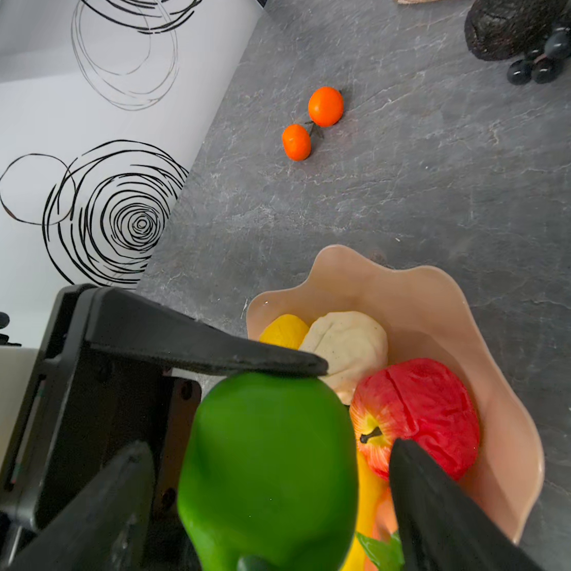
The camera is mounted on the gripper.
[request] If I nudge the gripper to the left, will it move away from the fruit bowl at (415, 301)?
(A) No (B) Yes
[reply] B
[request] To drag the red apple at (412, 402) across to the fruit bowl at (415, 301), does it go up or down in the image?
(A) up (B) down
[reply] A
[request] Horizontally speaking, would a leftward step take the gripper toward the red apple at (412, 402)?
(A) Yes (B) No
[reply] B
